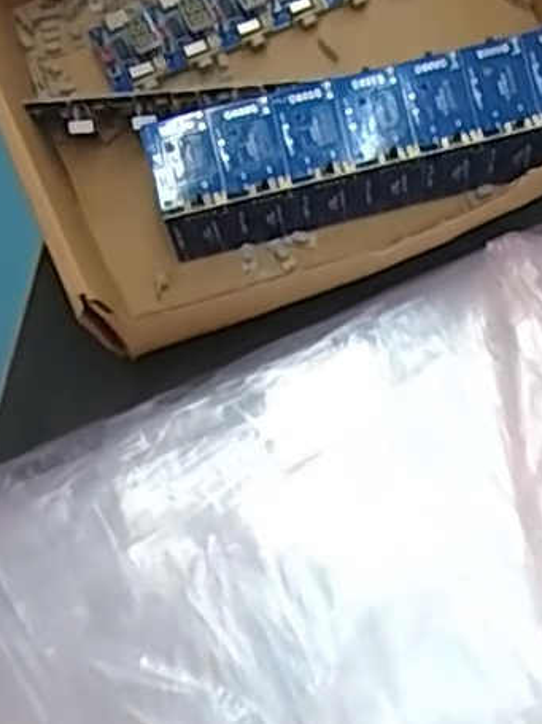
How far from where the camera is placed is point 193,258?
0.318 m

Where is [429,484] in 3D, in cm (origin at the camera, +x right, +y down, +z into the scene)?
(5.0, 3.8, 30.2)

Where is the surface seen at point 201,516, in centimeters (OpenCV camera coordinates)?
(-2.1, 4.6, 29.4)

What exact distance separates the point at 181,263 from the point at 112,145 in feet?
0.169

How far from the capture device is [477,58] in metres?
0.295

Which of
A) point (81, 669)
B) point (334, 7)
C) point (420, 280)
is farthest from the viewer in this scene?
point (334, 7)

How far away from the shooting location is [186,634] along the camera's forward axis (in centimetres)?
28.4

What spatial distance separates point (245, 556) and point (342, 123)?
138mm

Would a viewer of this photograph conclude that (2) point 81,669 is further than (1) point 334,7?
No

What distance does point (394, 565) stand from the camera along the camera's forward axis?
299 mm

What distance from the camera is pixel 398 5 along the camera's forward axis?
1.127 ft

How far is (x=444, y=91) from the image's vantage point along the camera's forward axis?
296 millimetres

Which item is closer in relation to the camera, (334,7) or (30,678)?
(30,678)

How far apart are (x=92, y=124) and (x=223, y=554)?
5.84 inches

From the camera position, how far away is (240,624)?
28.5 cm

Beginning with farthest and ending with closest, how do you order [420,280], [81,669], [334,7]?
[334,7] → [420,280] → [81,669]

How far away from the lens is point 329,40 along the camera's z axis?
34.0 centimetres

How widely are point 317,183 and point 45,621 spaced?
0.153m

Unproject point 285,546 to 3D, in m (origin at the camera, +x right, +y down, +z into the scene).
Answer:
(0.005, 0.055, 0.292)

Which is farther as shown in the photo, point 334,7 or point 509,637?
point 334,7

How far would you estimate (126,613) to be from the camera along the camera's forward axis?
0.936 feet

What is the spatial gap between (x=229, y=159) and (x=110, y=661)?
0.152 meters

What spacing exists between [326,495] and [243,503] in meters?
0.025
